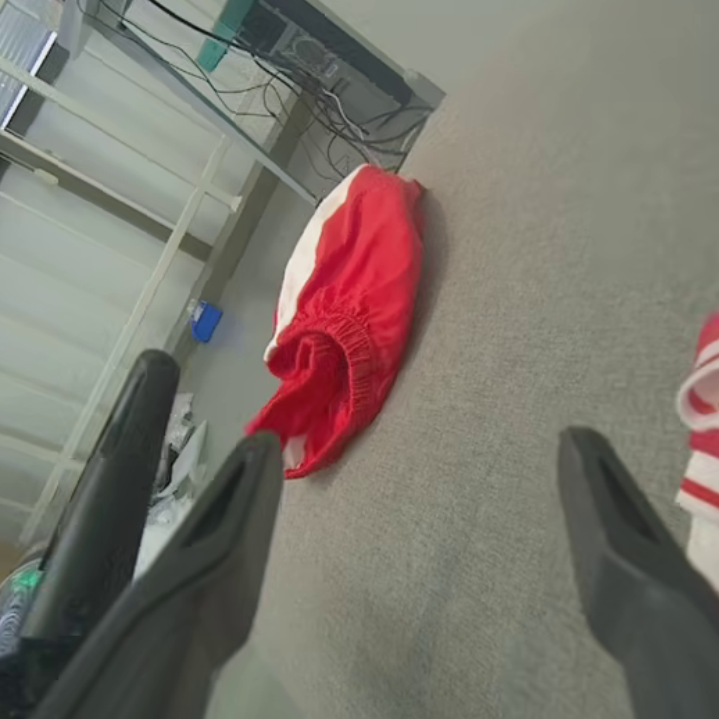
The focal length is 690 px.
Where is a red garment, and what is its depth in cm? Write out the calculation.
Pixel: (349, 292)
Opposite edges: (305, 475), (379, 168)
Size in pixels = sqrt((379 - 305)^2 + (475 - 168)^2) = 316 px
Actual size: about 20.4 cm
Depth = focal length * actual size / size in pixels = 690 * 20.4 / 316 = 44.5 cm
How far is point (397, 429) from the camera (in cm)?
36.3
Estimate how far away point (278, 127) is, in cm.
205.5
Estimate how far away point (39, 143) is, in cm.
206.9
